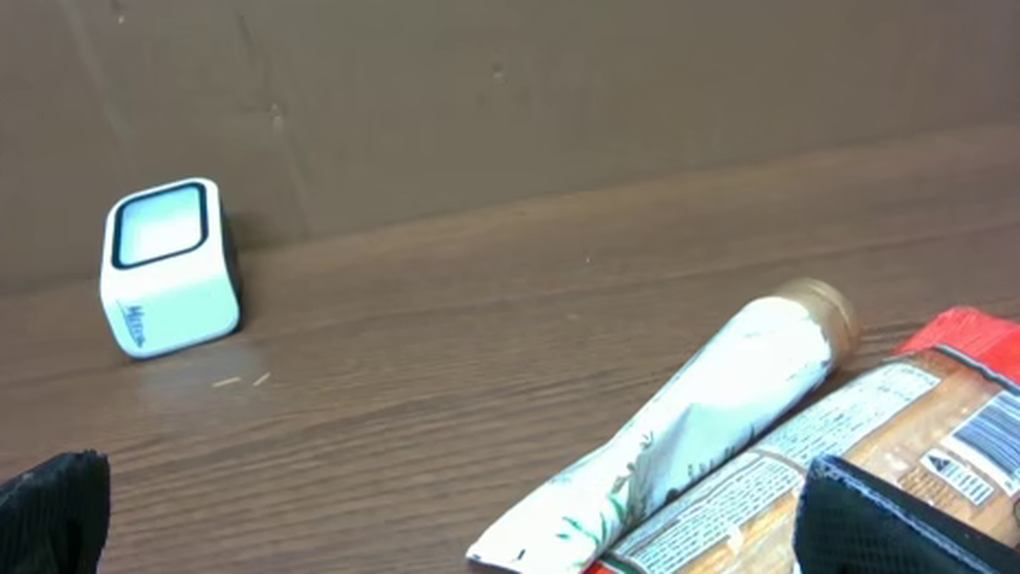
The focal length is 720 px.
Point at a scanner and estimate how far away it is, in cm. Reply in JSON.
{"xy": [170, 269], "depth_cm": 50.3}
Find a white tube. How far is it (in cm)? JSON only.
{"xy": [675, 445], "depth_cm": 28.9}
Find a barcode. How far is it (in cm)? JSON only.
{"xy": [1005, 438], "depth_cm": 27.0}
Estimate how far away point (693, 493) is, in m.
0.272
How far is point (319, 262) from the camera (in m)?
0.608
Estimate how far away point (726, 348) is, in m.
0.323
